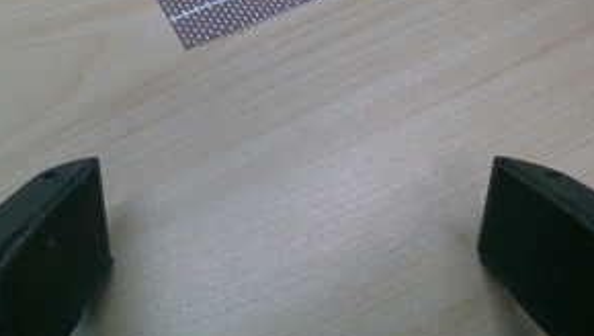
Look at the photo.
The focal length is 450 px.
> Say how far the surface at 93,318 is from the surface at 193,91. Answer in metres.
approximately 0.062 metres
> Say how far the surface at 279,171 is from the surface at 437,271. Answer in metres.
approximately 0.043 metres
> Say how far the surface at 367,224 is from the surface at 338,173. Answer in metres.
approximately 0.014 metres
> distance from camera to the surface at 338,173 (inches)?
approximately 4.5 inches
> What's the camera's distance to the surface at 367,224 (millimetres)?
approximately 108 millimetres
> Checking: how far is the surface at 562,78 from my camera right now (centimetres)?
approximately 13.2 centimetres
